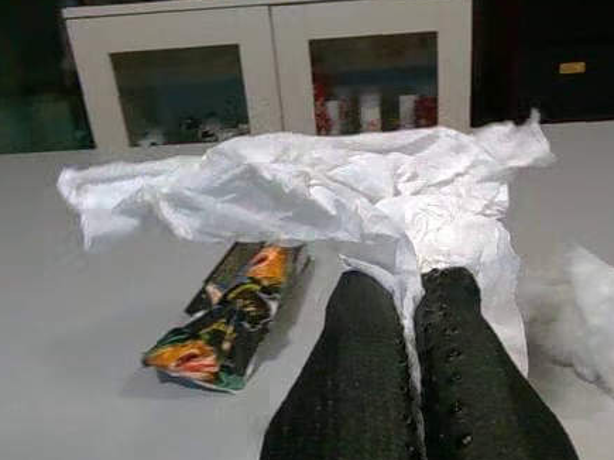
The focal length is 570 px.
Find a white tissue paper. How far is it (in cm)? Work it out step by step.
Position in the image: (411, 203)
Opposite edges: (59, 186), (510, 242)
Size in the image = sqrt((510 - 59)**2 + (242 - 186)**2) = 454 px
Physical size ~ 9.2 cm
Depth = focal length * physical size / size in the image = 570 * 9.2 / 454 = 11.6 cm
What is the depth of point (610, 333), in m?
0.221
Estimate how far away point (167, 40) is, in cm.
101.7
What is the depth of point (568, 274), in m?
0.235
